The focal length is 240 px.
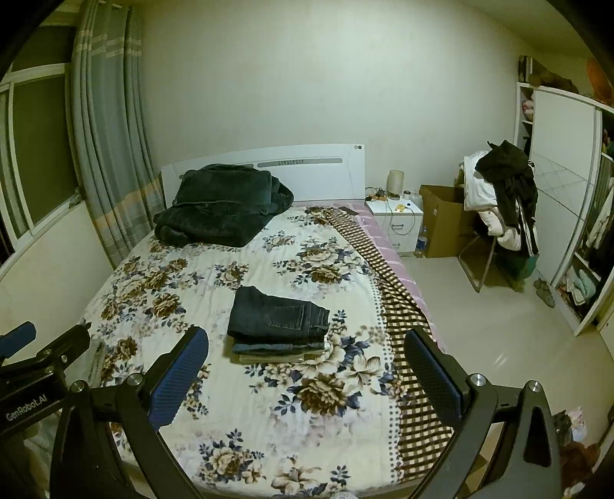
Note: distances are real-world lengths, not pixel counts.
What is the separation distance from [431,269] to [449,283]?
0.217 metres

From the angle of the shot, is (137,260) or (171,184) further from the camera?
(171,184)

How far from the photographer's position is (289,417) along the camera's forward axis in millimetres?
551

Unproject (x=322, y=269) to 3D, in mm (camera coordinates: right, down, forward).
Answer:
(76, 42, 1088)

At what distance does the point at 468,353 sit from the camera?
3.645 feet

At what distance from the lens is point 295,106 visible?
1.511m

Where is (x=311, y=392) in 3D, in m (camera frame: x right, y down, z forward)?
(0.013, 0.386, 0.610)

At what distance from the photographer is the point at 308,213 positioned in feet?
5.282

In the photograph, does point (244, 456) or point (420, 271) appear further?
point (420, 271)

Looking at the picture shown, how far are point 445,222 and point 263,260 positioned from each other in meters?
1.517

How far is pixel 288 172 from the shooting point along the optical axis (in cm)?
172.4

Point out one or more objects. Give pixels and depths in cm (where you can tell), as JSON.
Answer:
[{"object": "clothes-laden chair", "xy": [499, 200], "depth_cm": 119.0}, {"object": "cardboard box", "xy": [441, 219], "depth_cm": 170.0}, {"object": "wardrobe", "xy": [564, 192]}, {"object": "nightstand", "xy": [395, 227], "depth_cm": 174.1}, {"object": "checked cloth", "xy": [399, 307], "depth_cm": 84.9}]

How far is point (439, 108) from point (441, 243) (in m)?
1.222

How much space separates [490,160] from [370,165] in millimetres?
1000

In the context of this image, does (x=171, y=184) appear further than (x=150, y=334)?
Yes

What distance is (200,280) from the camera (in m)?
1.042

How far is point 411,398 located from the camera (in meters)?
0.556

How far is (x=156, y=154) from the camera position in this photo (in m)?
1.584
